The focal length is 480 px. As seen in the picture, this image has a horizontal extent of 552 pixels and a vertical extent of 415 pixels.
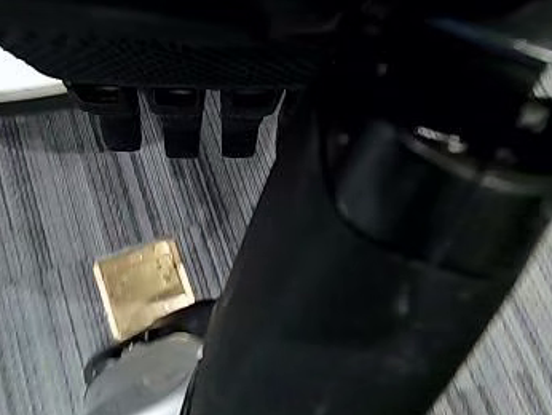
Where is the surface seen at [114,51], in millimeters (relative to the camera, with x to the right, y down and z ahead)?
(-21, -20, 63)

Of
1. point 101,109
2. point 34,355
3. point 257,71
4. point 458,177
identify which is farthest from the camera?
point 34,355

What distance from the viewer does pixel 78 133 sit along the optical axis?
68.3 cm

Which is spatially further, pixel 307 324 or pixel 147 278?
pixel 147 278

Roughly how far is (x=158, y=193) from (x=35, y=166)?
0.18m

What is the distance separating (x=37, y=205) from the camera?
644 millimetres

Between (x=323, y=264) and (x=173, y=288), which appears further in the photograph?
(x=173, y=288)

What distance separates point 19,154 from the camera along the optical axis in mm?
663

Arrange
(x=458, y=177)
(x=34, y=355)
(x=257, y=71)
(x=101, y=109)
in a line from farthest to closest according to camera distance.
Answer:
(x=34, y=355)
(x=101, y=109)
(x=257, y=71)
(x=458, y=177)

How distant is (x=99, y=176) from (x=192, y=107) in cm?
57.3

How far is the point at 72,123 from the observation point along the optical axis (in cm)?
68.7

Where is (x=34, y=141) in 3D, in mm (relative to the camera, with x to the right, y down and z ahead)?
(-347, -96, 671)

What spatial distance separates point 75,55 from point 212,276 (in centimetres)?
59.5

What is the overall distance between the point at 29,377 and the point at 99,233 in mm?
205

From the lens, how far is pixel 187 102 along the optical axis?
0.14 metres

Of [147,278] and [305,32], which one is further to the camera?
[147,278]

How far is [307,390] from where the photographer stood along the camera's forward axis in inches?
2.41

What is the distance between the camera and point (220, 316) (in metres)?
0.07

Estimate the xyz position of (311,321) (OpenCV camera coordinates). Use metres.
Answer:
(0.004, 0.013, 0.057)

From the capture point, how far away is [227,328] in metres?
0.07

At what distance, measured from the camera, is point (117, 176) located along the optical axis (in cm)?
67.1

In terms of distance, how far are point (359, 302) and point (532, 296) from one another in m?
0.73

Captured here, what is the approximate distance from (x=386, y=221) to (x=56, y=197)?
0.68 m
